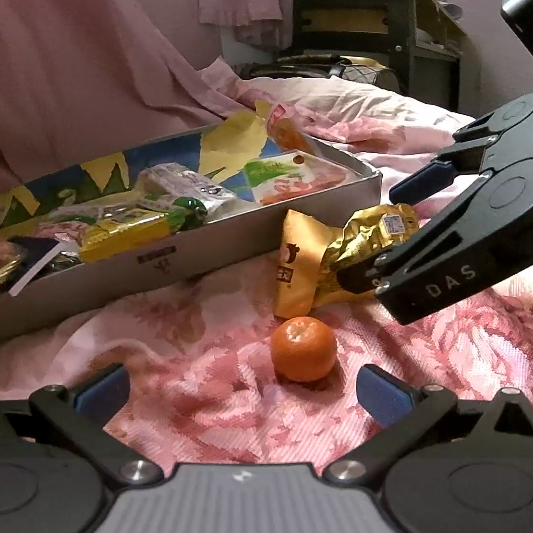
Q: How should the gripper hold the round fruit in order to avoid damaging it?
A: Gently, with light pressure
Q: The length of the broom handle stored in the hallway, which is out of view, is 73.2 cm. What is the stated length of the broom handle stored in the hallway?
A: 73.2 cm
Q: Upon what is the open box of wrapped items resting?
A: The patterned bedspread
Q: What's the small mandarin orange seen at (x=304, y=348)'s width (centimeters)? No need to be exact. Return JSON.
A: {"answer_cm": 3}
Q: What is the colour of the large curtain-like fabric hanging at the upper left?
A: Pink
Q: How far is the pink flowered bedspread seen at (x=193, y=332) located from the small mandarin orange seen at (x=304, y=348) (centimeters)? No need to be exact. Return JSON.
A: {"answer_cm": 7}
